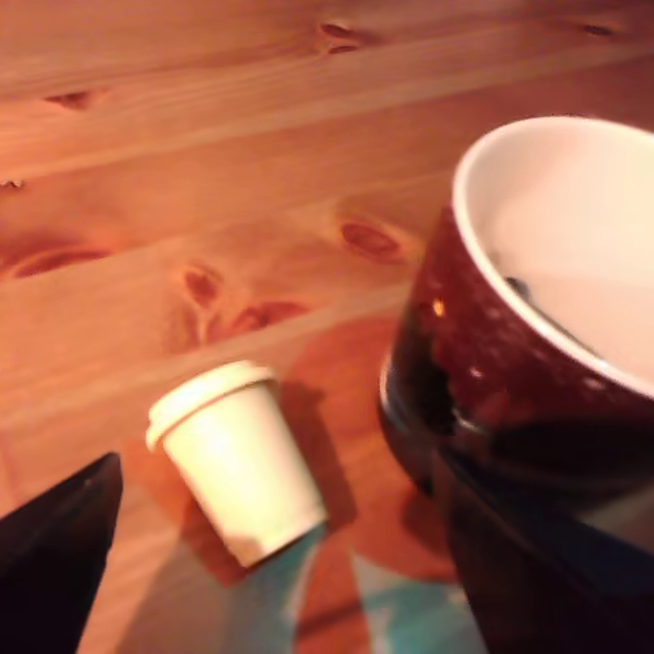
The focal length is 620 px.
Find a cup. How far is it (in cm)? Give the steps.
Pixel: (220, 425)
Edge pixels: (193, 378), (285, 544)
Apparent span = √((285 - 193)² + (544 - 378)²) = 190 px
True span ≈ 4.2 cm
Distance = focal length × true span / apparent span = 620 × 4.2 / 190 = 13.7 cm
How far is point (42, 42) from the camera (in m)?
0.278
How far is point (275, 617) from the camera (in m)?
0.149
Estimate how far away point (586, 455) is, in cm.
12.5
